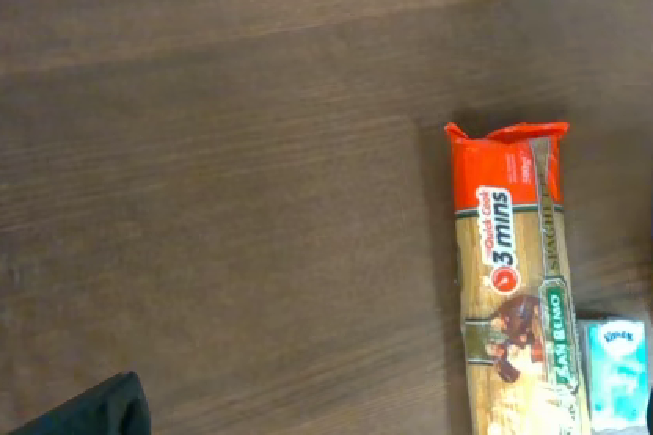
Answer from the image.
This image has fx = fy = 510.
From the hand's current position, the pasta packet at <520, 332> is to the right.
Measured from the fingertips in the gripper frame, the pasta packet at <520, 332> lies 8.2 cm right, 15.3 cm down and 21.1 cm forward.
